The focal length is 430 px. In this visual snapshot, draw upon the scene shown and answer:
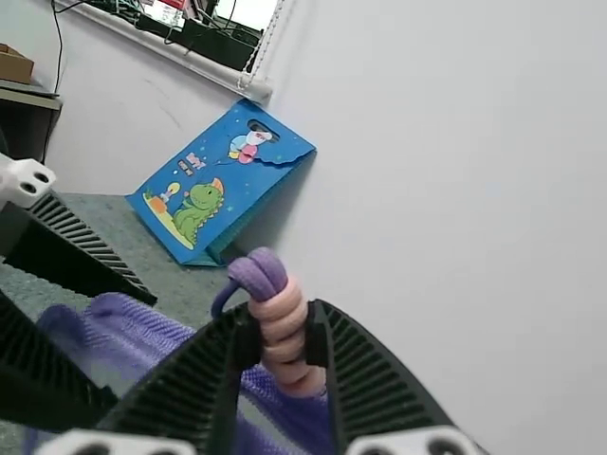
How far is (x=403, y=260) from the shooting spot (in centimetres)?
57.9

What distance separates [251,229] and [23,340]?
612 mm

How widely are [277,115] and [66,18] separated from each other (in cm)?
82.8

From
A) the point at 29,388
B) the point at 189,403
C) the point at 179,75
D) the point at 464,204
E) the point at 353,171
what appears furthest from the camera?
the point at 179,75

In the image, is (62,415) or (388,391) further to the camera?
(62,415)

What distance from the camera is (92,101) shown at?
1064 millimetres

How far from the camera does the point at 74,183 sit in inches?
44.00

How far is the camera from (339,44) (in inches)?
25.31

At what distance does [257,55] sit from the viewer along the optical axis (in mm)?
729

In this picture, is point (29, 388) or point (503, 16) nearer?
point (29, 388)

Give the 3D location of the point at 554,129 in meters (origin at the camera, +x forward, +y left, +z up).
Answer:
(0.479, -0.269, 0.110)

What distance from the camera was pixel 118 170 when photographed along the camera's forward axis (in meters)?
0.994

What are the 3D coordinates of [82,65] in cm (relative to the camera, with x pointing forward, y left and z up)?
(109.3, 58.8, 41.3)

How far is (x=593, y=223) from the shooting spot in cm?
45.7

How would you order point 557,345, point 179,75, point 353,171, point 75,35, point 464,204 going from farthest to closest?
point 75,35 > point 179,75 > point 353,171 > point 464,204 > point 557,345

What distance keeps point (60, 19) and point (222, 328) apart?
1.383 m

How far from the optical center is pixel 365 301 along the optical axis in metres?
0.612

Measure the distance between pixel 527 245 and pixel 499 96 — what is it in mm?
180

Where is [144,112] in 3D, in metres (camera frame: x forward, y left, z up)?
(0.934, 0.366, 0.252)

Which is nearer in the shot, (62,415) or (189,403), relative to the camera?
(189,403)

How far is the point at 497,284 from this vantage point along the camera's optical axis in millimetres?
511

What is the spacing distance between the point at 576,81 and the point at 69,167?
114.1 cm

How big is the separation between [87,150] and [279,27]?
0.642m
